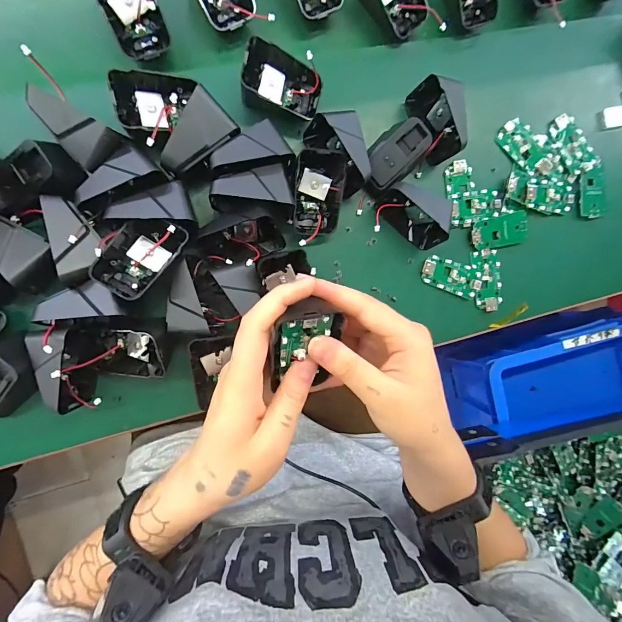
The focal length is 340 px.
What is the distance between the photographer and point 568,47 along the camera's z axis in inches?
14.43

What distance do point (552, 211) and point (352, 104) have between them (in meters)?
0.238

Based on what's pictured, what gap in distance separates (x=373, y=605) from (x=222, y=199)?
1.022 feet

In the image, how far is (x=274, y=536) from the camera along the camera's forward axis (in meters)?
0.264

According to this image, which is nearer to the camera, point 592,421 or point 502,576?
point 502,576

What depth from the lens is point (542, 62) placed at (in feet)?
1.187

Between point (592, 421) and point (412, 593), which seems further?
point (592, 421)

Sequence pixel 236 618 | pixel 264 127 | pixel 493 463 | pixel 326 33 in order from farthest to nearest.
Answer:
1. pixel 493 463
2. pixel 326 33
3. pixel 264 127
4. pixel 236 618

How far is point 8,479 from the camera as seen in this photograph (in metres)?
0.756

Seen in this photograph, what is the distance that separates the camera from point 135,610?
208mm

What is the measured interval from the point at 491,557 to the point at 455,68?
0.461 metres

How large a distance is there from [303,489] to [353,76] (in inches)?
16.41

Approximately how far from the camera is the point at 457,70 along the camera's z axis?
346mm

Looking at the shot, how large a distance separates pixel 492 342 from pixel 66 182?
662 mm

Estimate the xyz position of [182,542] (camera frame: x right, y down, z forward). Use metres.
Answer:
(-0.099, 0.178, 0.263)

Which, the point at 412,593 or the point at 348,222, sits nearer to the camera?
the point at 412,593

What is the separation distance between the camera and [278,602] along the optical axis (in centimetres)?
21.6

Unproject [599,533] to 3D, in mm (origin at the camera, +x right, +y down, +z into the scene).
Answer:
(405, 312, 481)

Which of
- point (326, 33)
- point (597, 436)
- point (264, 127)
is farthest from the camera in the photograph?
point (597, 436)

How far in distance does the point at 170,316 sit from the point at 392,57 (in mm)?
326

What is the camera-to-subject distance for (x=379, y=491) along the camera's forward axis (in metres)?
0.363

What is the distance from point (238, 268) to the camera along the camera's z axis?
0.931 feet

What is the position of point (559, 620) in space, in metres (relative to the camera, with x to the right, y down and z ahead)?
(0.161, 0.200, 0.221)
